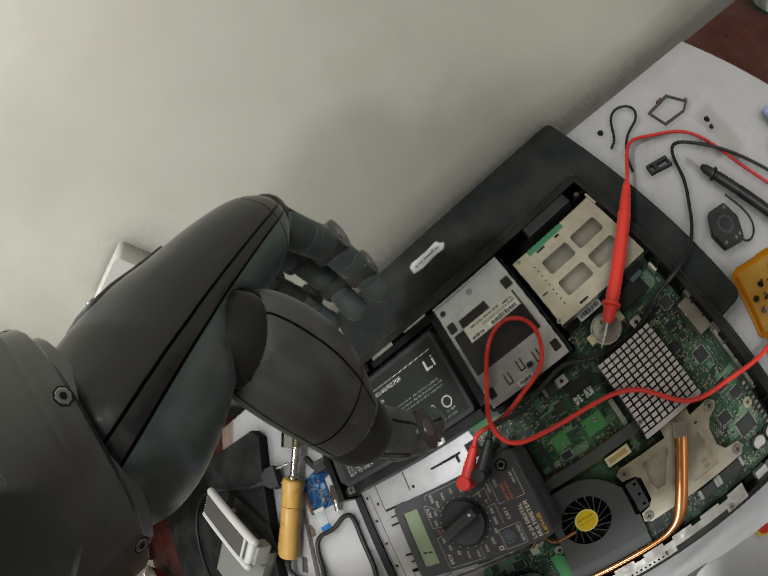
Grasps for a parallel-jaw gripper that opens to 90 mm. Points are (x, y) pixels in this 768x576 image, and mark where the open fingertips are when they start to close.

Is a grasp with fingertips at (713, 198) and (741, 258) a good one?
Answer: Yes

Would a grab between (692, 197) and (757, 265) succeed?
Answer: Yes

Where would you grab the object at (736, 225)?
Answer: [[707, 198], [740, 261]]

